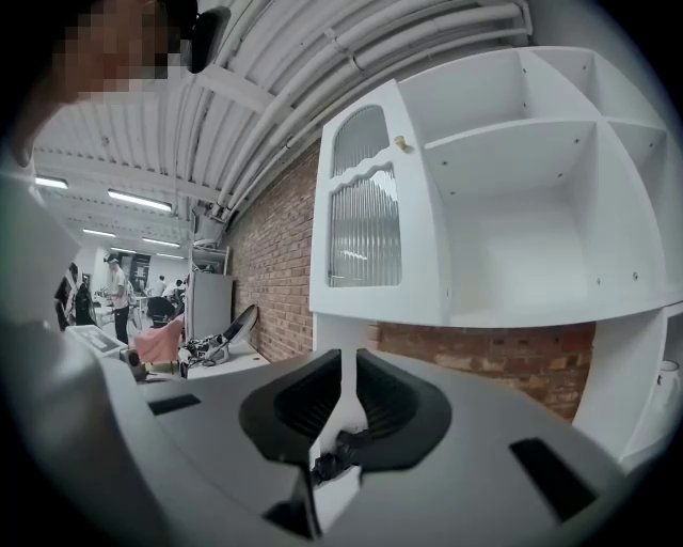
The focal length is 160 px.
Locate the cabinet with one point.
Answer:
[534, 240]

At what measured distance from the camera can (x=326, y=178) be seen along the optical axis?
1.373 ft

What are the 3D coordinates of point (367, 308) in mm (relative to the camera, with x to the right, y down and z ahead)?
(44, 67, 280)

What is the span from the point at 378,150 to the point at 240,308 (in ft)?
7.073

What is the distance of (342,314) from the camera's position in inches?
12.56

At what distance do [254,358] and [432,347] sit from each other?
136.7 cm

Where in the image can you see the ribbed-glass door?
(363, 230)

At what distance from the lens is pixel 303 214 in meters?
1.078

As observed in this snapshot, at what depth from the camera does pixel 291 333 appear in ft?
3.284

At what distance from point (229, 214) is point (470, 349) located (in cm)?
312.1

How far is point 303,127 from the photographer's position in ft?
3.330

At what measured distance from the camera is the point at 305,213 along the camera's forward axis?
3.469 ft

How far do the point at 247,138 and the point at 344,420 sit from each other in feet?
8.004

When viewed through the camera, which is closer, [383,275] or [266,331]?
[383,275]

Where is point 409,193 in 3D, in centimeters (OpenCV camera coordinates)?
(11.3, -13.1, 24.9)

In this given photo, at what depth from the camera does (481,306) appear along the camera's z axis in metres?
0.353

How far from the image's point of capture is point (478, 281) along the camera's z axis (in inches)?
14.34

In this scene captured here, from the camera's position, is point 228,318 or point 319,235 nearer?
point 319,235

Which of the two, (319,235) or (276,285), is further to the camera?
(276,285)
